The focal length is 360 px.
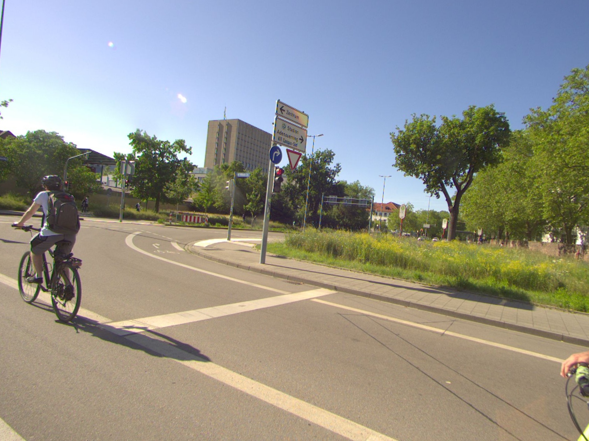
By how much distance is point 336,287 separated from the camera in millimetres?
9597

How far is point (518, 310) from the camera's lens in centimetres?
873

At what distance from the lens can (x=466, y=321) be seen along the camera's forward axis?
7.78 m

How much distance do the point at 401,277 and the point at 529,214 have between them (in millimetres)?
36312

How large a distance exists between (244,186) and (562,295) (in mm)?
63550

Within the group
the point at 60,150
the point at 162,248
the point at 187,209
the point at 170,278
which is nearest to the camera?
the point at 170,278

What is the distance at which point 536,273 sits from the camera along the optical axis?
11537 millimetres

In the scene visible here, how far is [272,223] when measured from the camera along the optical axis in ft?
244

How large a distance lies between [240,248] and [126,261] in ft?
22.0

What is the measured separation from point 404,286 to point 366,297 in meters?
1.93

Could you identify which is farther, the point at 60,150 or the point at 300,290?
the point at 60,150

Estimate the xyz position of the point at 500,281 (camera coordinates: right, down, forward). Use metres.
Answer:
(6.55, 1.88, 11.35)

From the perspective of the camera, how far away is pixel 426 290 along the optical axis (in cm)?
1020

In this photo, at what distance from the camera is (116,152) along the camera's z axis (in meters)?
52.2

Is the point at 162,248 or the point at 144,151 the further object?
the point at 144,151

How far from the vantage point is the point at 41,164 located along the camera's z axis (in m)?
37.7

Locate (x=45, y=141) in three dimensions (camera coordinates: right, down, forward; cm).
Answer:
(-2659, -812, 3966)

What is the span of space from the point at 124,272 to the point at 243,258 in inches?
196

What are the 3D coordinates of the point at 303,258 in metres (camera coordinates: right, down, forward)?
(0.33, 1.42, 13.84)

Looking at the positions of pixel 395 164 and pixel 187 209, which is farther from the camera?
pixel 187 209

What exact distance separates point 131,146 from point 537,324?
54.7 metres

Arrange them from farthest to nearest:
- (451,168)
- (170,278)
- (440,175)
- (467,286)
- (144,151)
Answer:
(144,151), (440,175), (451,168), (467,286), (170,278)

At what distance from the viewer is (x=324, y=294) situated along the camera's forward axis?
29.1 feet
